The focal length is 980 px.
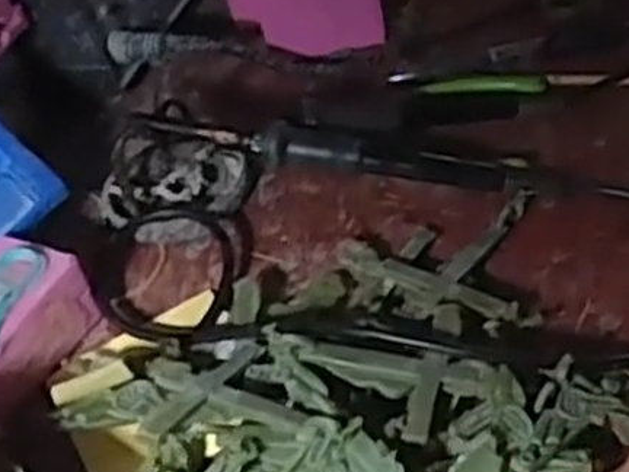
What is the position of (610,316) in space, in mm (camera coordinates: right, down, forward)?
(123, 34, 398)

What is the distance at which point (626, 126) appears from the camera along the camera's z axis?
48.0 centimetres

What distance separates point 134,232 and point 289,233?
71mm

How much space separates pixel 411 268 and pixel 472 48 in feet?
0.563

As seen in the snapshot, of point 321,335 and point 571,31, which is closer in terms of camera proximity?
point 321,335

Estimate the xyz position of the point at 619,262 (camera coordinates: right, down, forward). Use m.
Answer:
(0.134, 0.012, 0.420)

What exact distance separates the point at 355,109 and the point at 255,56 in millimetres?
72

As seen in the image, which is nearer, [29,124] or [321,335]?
[321,335]

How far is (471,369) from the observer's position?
1.211ft

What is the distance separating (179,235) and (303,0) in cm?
16.3

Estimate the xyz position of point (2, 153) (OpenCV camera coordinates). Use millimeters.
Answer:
(-138, -39, 465)

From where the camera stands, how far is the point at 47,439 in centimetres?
39.6

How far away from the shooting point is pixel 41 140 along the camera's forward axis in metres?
0.544

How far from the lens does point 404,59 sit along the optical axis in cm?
54.5

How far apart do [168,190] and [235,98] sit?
8.5cm

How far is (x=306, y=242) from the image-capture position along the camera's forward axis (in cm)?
46.4

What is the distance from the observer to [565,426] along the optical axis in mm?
345

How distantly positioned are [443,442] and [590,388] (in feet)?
0.190

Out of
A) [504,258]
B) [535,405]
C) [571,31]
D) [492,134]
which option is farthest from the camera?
[571,31]

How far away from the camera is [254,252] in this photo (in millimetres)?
465

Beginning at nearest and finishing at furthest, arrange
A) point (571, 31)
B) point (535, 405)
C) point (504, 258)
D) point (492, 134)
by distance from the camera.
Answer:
1. point (535, 405)
2. point (504, 258)
3. point (492, 134)
4. point (571, 31)

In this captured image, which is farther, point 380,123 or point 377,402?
point 380,123

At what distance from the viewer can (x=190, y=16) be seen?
0.621 m
